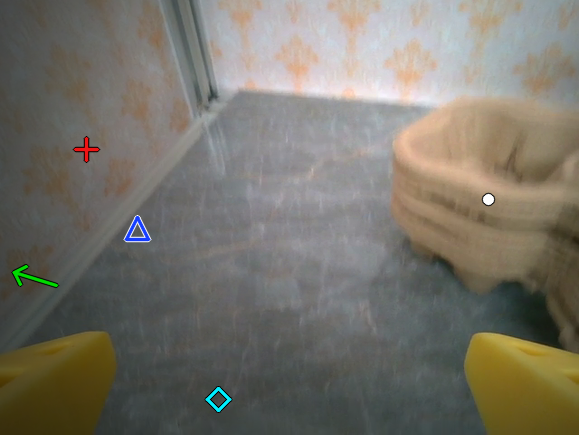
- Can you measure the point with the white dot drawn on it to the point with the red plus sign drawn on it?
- Approximately 368 mm.
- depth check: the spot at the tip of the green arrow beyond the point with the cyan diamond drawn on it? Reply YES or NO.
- YES.
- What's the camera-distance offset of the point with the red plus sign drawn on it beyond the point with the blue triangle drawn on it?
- Looks like 51 mm.
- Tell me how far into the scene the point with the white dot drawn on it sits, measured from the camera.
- About 175 mm.
